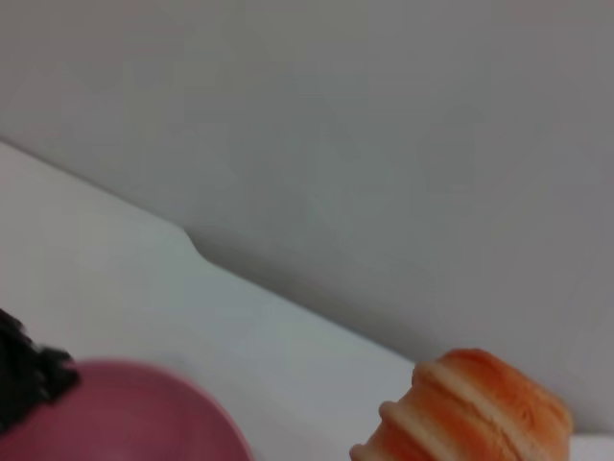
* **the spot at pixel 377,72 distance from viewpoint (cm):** 36.6
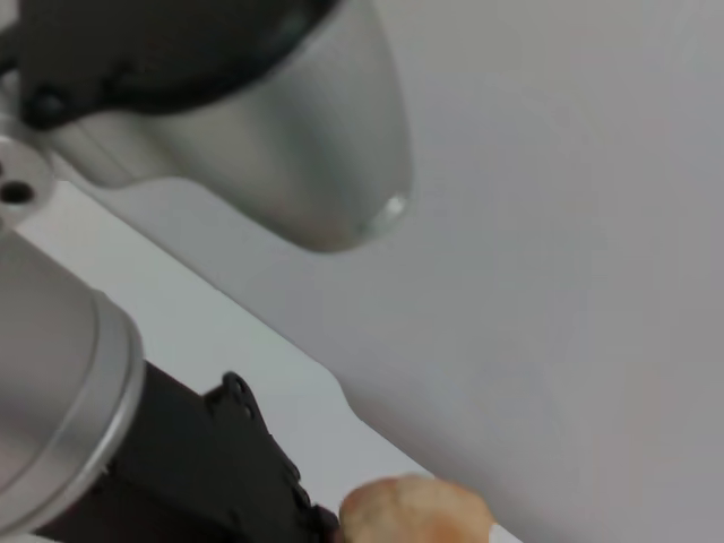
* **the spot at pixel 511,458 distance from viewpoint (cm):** 48.0
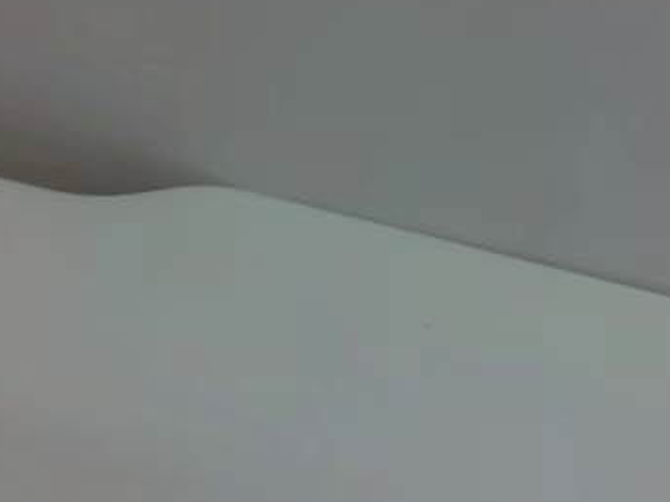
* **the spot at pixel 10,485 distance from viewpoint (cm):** 32.5
